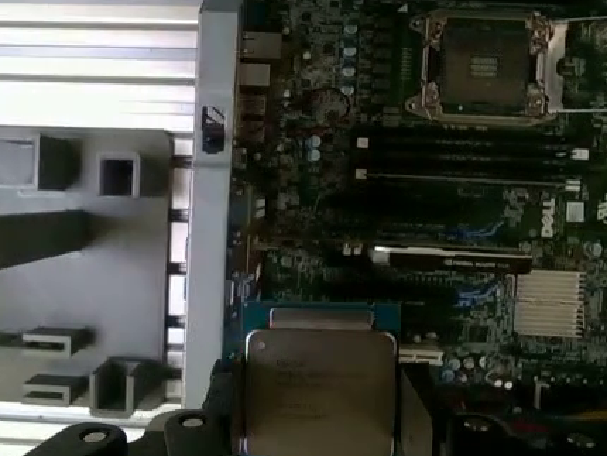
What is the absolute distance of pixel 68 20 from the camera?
40.2 centimetres

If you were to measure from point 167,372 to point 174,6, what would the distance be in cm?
27.1

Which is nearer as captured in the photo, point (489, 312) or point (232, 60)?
point (232, 60)

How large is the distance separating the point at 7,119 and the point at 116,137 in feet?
0.284

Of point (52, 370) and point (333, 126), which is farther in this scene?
point (52, 370)

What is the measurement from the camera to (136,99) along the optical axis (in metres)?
0.405

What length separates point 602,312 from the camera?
39.5 cm

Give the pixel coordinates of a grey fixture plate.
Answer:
[7,261]

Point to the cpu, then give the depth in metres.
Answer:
[318, 391], 0.159 metres

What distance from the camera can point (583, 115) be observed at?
38.6cm

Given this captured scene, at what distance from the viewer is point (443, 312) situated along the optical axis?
393 mm

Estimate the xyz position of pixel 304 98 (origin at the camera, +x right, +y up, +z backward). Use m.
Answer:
(0.000, 0.089, -0.382)

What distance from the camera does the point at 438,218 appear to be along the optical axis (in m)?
0.389

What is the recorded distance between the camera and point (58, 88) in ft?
1.328

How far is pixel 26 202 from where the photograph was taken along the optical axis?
0.403m

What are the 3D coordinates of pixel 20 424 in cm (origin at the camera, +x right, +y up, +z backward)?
(-21.9, -15.2, -42.2)

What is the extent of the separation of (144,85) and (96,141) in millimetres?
55

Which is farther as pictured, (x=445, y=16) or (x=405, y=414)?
(x=445, y=16)

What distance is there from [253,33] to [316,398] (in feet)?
0.854

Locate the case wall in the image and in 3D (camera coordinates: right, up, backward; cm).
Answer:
[209,150], at (-4.0, 3.3, -23.6)
